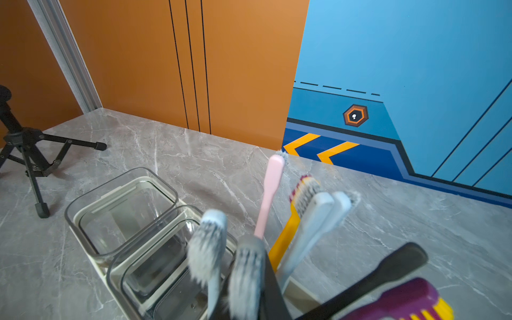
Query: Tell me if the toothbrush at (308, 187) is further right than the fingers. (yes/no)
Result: Yes
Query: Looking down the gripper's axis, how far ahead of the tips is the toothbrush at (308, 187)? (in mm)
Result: 12mm ahead.
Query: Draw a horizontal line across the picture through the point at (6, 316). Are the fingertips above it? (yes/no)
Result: Yes.
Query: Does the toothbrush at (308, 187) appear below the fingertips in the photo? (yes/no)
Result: No.
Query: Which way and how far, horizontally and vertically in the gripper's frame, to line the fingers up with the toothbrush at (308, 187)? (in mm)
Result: Shift 29mm right and 34mm up.
